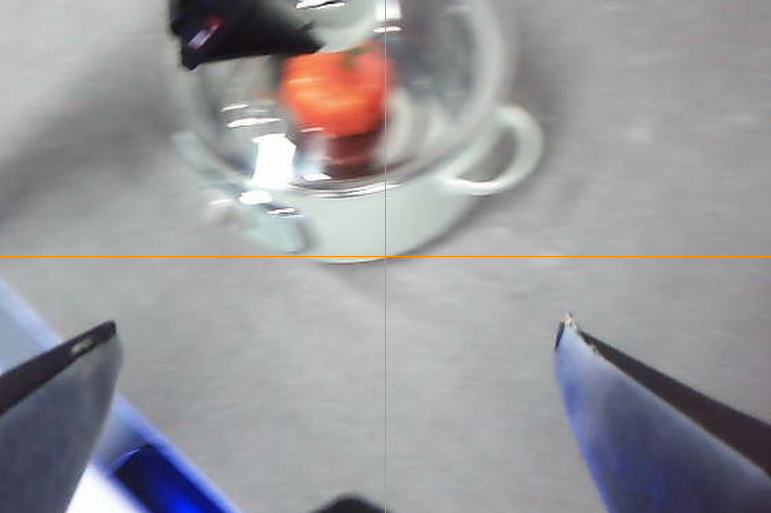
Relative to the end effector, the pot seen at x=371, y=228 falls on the right.
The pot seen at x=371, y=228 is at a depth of 17 in.
